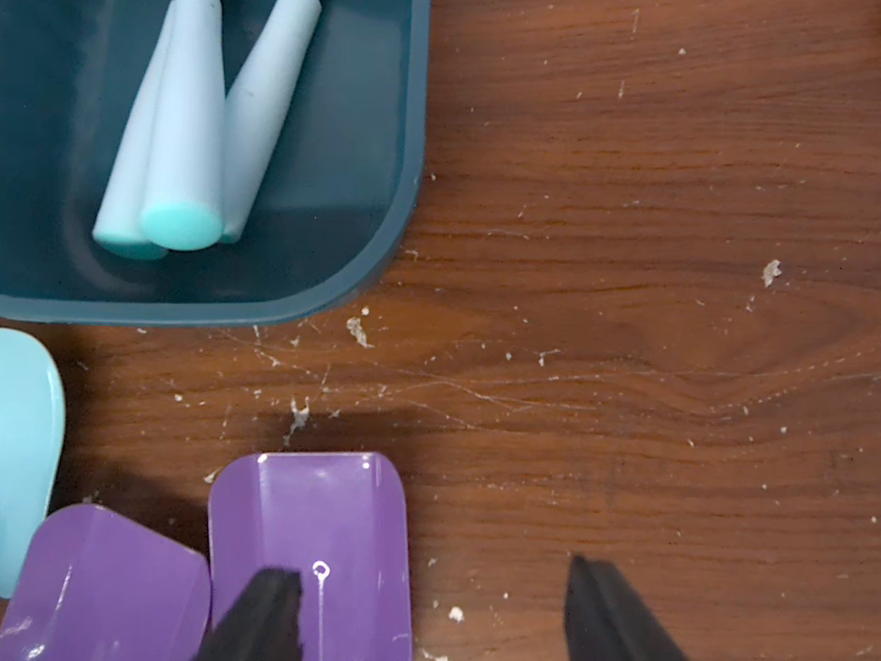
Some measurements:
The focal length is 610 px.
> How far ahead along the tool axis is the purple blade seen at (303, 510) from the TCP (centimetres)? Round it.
9
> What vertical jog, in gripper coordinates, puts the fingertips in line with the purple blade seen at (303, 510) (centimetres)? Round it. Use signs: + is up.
-8
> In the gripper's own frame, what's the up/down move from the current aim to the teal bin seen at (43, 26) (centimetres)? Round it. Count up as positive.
5
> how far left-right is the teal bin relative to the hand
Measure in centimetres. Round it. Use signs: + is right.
-15
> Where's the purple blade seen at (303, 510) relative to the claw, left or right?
left
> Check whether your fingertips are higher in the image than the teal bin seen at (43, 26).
no
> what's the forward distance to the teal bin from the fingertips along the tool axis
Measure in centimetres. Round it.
19
